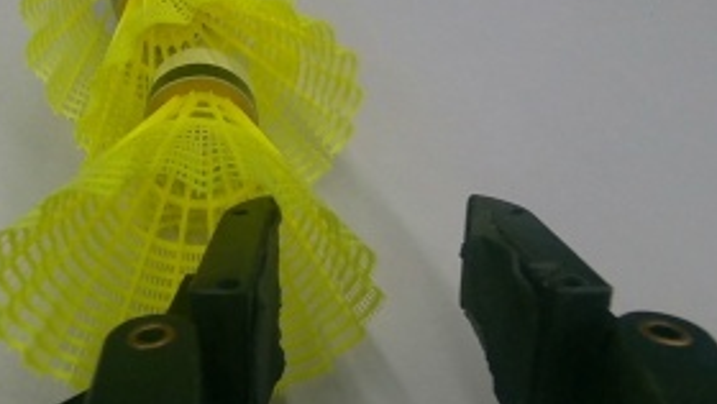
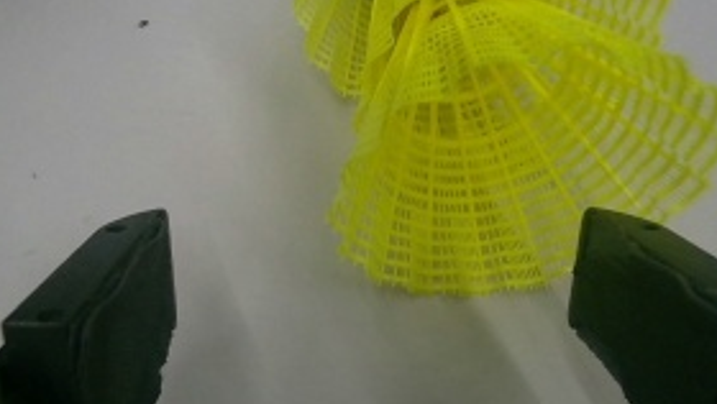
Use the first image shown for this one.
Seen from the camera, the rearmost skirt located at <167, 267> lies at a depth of 10 cm.
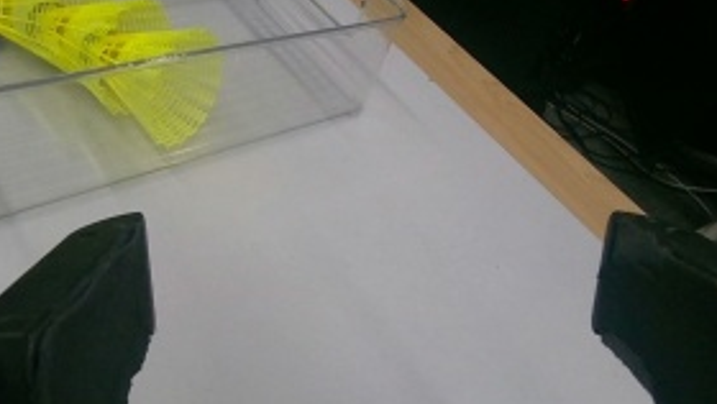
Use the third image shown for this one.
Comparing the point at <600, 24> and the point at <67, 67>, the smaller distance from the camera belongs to the point at <67, 67>.
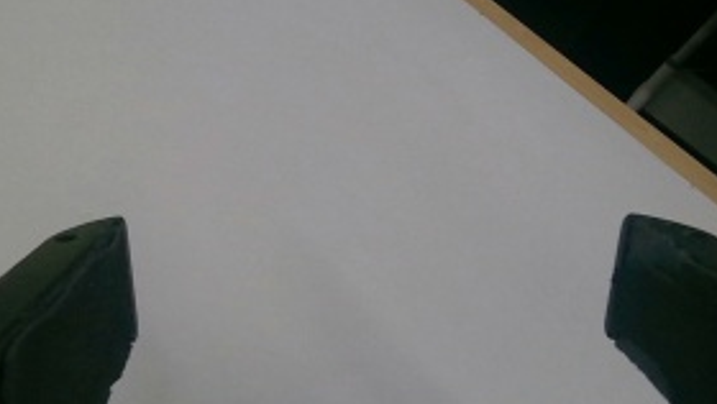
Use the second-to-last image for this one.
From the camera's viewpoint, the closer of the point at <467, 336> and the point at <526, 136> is the point at <467, 336>.
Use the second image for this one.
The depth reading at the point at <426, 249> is 12 cm.
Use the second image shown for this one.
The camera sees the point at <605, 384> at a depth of 12 cm.
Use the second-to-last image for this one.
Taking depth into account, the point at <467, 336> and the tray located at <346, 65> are 17 cm apart.
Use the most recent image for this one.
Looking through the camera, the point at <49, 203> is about 18 cm away.
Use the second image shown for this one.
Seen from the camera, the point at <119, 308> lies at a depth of 7 cm.
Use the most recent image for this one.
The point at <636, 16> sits 163 cm from the camera.
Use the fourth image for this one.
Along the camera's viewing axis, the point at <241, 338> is 18 cm out.
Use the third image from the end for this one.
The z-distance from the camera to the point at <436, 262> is 12 cm.
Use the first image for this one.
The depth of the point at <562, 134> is 20 cm.
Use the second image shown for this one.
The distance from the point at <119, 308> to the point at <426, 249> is 7 cm.
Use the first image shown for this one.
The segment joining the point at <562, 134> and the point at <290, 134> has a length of 10 cm.
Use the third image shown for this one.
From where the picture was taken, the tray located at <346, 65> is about 33 cm away.
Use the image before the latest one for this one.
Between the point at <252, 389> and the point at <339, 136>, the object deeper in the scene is the point at <339, 136>.
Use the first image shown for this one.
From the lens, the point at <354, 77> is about 19 cm away.
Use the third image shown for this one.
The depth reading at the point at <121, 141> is 26 cm.
